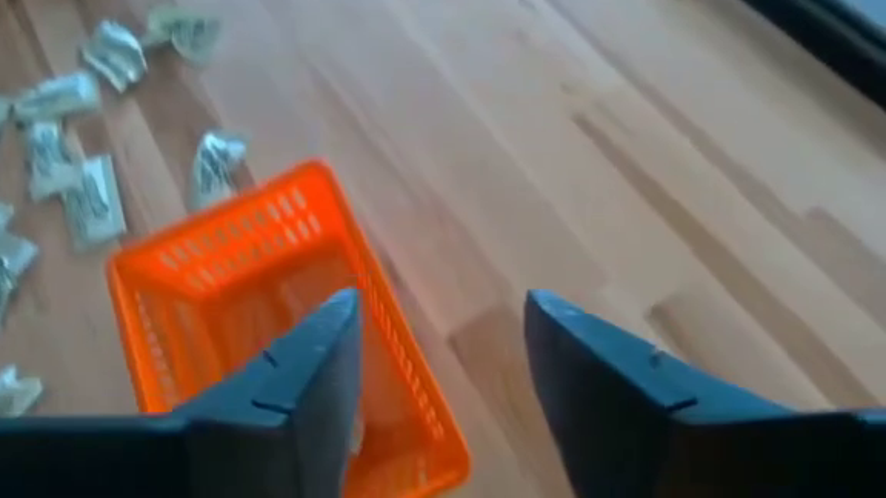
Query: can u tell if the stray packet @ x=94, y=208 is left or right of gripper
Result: I'd say left.
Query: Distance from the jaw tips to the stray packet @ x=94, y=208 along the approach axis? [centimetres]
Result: 19.5 cm more.
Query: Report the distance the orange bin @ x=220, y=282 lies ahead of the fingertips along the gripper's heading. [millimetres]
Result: I'd say 150 mm.
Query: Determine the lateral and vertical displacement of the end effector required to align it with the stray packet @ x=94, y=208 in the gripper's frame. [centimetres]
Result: In the gripper's own frame, pointing the fingers straight at the stray packet @ x=94, y=208 calls for a shift of 20.1 cm to the left and 4.3 cm down.
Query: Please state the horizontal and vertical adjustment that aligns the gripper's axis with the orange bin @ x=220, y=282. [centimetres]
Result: The sideways and vertical offset from the gripper's axis to the orange bin @ x=220, y=282 is 11.0 cm to the left and 7.0 cm down.
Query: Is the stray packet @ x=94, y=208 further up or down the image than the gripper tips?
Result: In the image, the stray packet @ x=94, y=208 appears further up.
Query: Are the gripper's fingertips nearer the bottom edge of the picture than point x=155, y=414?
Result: No.
